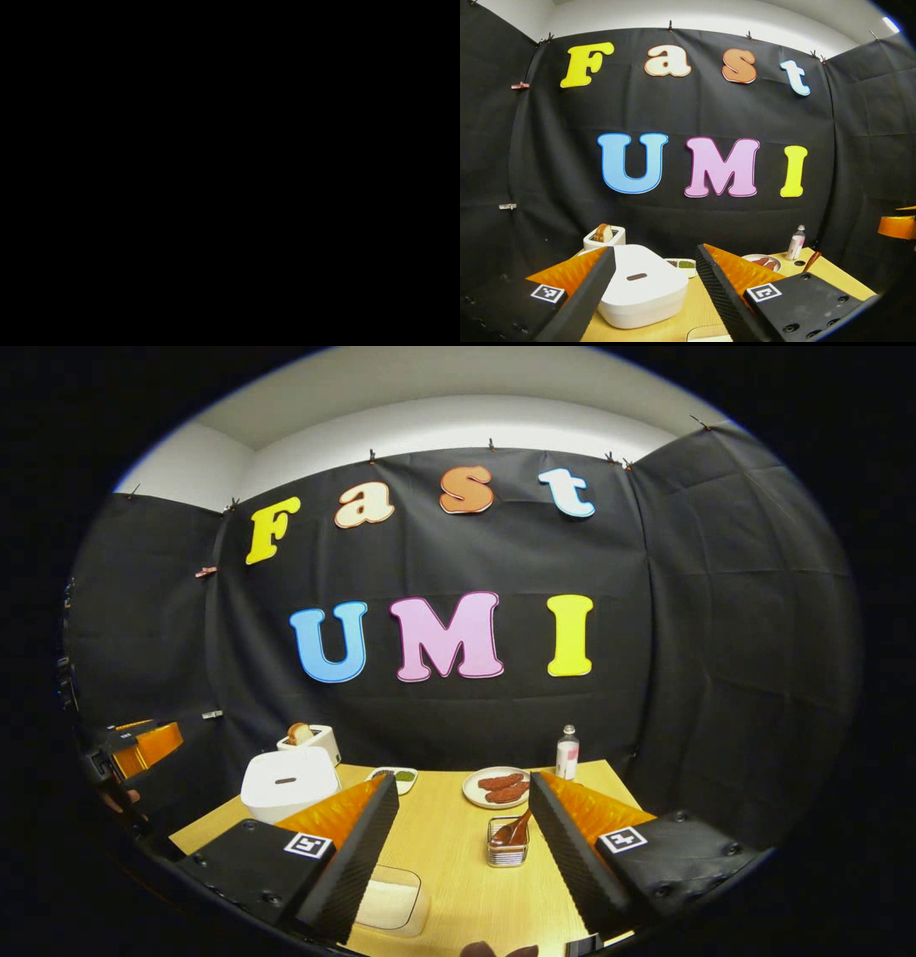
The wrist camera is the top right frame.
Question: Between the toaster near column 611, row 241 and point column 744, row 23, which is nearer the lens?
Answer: The toaster near column 611, row 241 is closest.

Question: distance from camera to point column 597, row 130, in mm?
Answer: It's about 817 mm away.

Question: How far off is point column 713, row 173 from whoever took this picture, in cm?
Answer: Roughly 87.3 cm.

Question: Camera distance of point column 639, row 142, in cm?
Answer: Roughly 85.2 cm.

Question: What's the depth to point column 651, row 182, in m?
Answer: Roughly 0.863 m.

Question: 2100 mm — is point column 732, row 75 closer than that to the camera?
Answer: yes

